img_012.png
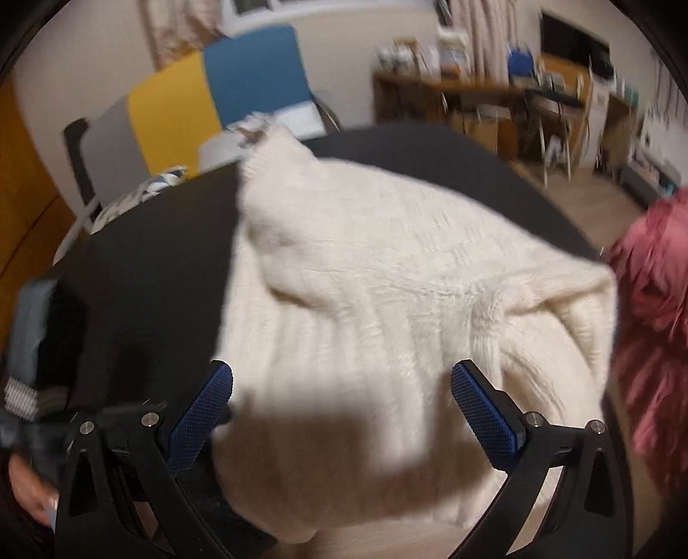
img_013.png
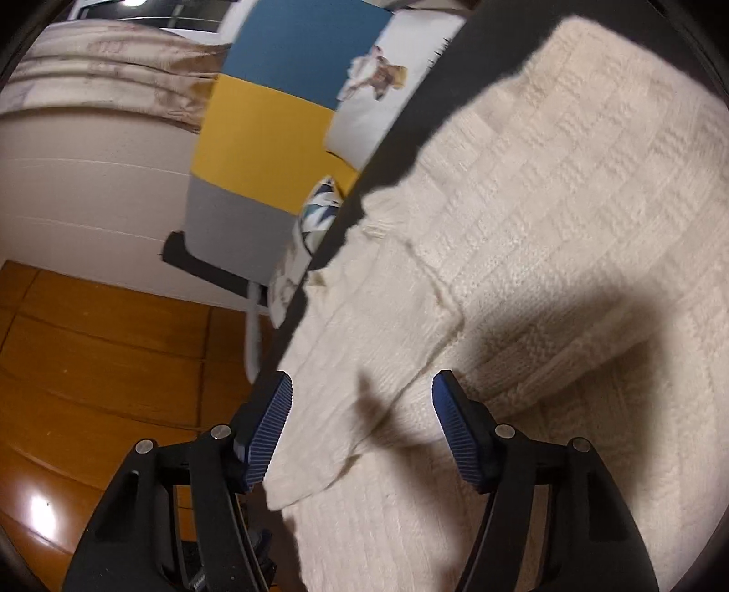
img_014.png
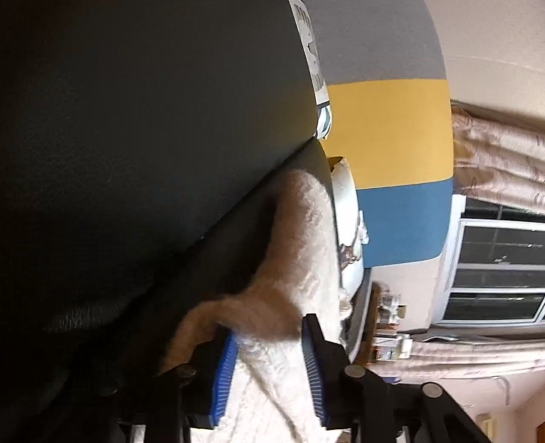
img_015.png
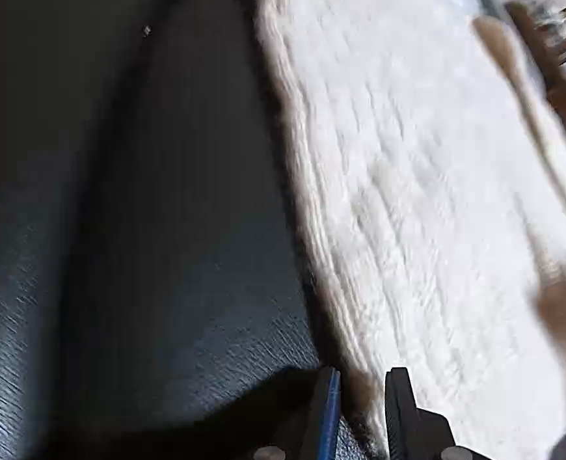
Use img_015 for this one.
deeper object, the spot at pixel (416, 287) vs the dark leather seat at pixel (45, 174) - The spot at pixel (416, 287)
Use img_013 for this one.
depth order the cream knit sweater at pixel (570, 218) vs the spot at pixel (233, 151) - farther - The spot at pixel (233, 151)
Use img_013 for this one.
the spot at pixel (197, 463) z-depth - 6 cm
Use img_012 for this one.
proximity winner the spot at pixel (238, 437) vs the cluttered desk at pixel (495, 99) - The spot at pixel (238, 437)
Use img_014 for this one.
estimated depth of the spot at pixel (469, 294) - 137 cm
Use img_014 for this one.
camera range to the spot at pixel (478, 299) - 136 cm
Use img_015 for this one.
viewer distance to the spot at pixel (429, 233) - 17 cm
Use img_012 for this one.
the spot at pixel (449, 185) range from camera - 28 cm
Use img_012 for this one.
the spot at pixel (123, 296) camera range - 26 cm
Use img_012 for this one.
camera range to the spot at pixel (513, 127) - 84 cm
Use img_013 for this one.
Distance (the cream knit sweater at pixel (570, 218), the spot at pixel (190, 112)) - 115 cm
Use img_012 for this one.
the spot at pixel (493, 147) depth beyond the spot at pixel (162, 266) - 62 cm
